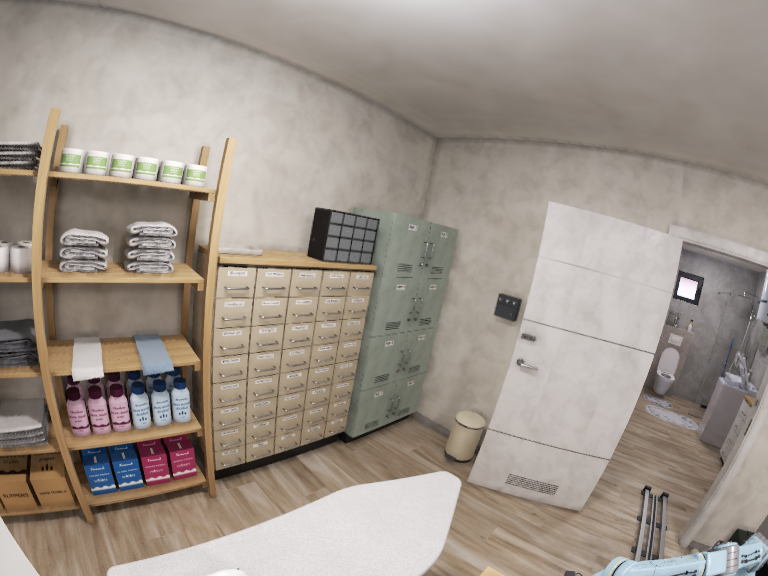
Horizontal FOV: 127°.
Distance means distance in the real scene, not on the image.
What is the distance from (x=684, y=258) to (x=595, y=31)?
585.2 cm

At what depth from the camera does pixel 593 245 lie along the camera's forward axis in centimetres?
181.7

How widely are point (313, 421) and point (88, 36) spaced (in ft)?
8.677

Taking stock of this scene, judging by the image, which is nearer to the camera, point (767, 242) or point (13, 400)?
point (13, 400)

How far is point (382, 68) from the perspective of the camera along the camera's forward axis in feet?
5.571

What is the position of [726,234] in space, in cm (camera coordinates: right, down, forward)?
(217.5, -34.0, 140.1)

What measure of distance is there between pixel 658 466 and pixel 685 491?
0.475 metres

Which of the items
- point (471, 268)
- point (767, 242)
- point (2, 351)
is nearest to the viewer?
point (2, 351)

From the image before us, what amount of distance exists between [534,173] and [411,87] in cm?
112.7

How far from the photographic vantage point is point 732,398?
2.641m

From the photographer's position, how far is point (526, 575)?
1374mm

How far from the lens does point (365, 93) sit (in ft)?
7.037

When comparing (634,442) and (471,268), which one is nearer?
(471,268)

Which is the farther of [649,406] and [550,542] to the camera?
[649,406]

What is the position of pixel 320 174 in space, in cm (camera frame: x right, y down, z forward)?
(-42.0, -75.1, 217.5)

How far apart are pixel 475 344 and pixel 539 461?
106.5cm

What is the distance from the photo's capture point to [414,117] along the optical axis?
8.176 ft

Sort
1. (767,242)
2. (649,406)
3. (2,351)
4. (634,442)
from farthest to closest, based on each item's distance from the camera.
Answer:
(649,406) > (634,442) > (767,242) > (2,351)

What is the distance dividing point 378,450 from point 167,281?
6.565ft

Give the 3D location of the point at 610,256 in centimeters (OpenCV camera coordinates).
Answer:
(137.4, -19.1, 177.9)

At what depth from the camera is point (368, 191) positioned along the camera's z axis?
2.521 meters

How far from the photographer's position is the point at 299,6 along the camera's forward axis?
111.6 centimetres

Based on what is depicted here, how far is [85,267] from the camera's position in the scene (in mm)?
1054
